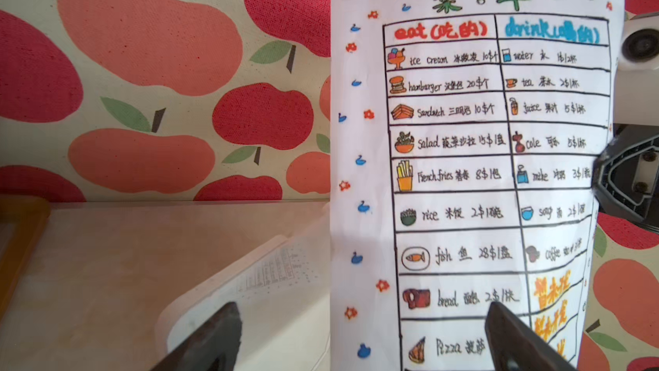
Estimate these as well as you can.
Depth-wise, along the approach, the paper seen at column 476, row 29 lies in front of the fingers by 11.2 cm.
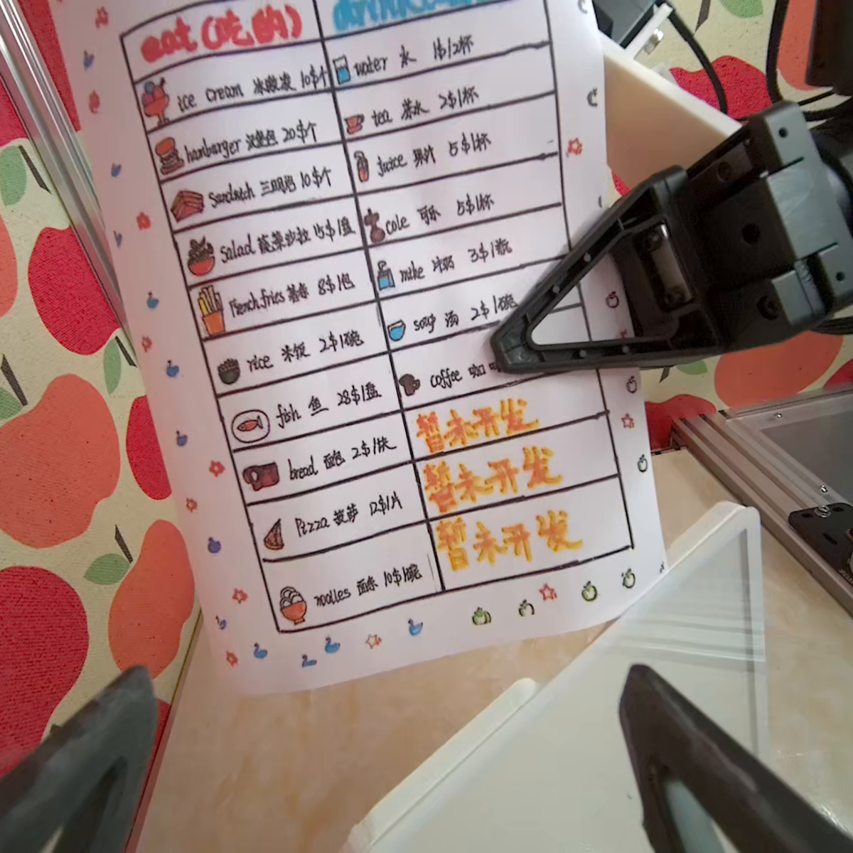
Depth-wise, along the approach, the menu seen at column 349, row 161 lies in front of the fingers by 13.0 cm.
